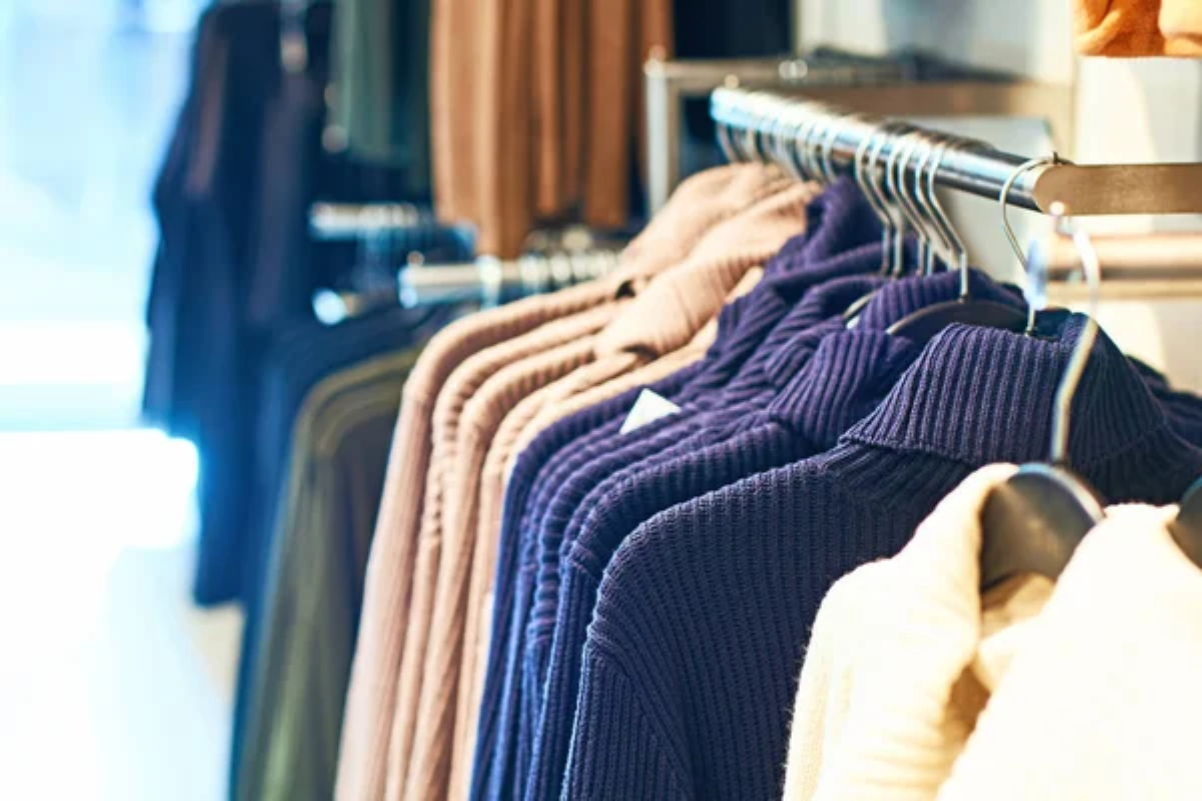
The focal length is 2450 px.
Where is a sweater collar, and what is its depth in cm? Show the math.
Position in the image: (1014, 399)
Edge pixels: (846, 435), (1150, 395)
Apparent size = √((1150 − 846)² + (435 − 395)²) = 307 px
Real size ≈ 15.8 cm
Depth = focal length × real size / apparent size = 2450 × 15.8 / 307 = 126.1 cm
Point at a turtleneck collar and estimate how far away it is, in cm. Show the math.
Position in the image: (876, 309)
Edge pixels: (770, 343), (1014, 289)
Apparent size = √((1014 − 770)² + (343 − 289)²) = 250 px
Real size ≈ 14.6 cm
Depth = focal length × real size / apparent size = 2450 × 14.6 / 250 = 143.1 cm
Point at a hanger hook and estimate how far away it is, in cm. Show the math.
Position in the image: (1084, 337)
Edge pixels: (1062, 203), (1066, 465)
Apparent size = √((1066 − 1062)² + (465 − 203)²) = 262 px
Real size ≈ 12.1 cm
Depth = focal length × real size / apparent size = 2450 × 12.1 / 262 = 113.1 cm
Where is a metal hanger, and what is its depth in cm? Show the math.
Position in the image: (1046, 491)
Edge pixels: (1022, 571), (1086, 235)
Apparent size = √((1086 − 1022)² + (571 − 235)²) = 342 px
Real size ≈ 15.4 cm
Depth = focal length × real size / apparent size = 2450 × 15.4 / 342 = 110.3 cm
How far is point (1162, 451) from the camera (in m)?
1.28
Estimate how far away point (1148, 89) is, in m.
1.71
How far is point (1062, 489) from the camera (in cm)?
109.0
